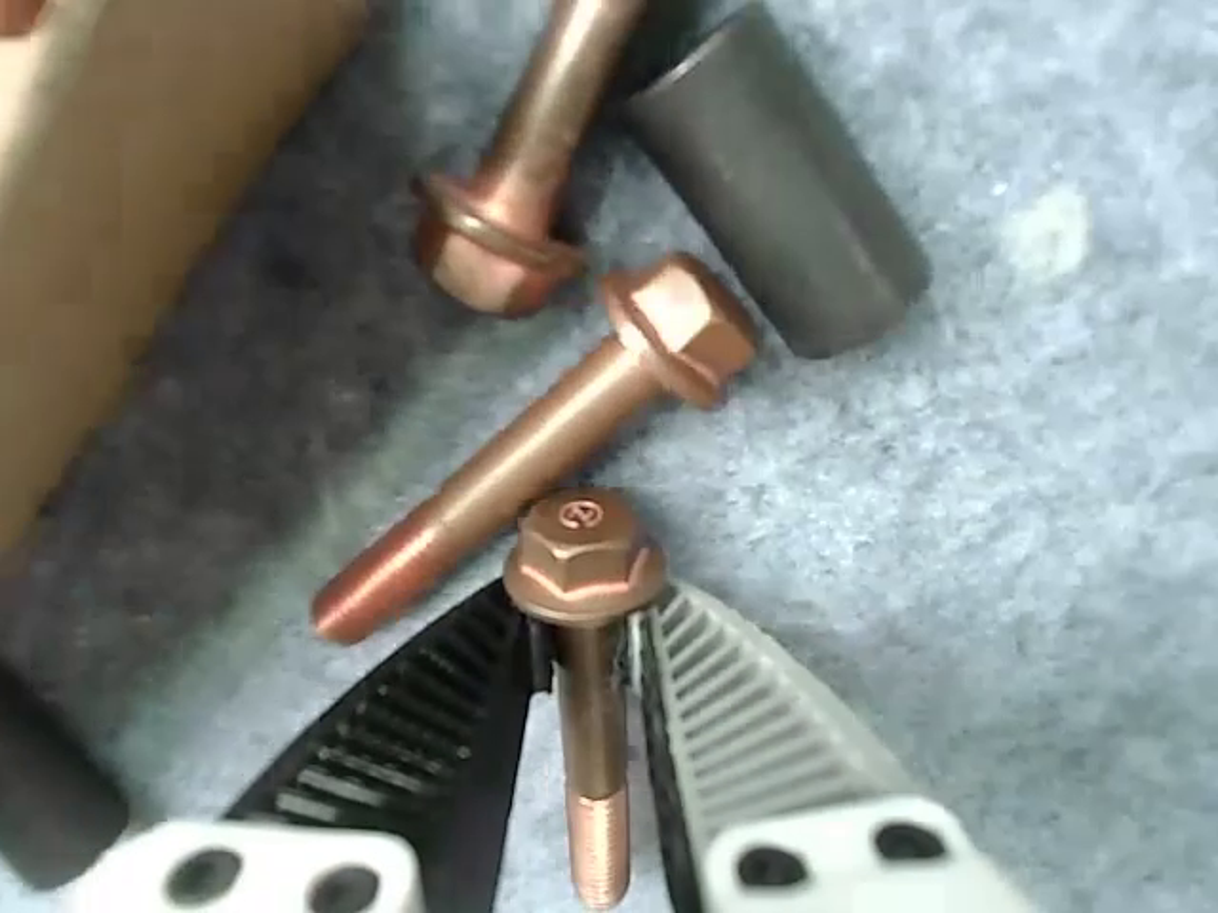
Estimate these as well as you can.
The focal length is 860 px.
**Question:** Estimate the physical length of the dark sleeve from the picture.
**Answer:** 39 mm

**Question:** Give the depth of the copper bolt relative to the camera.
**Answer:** 108 mm

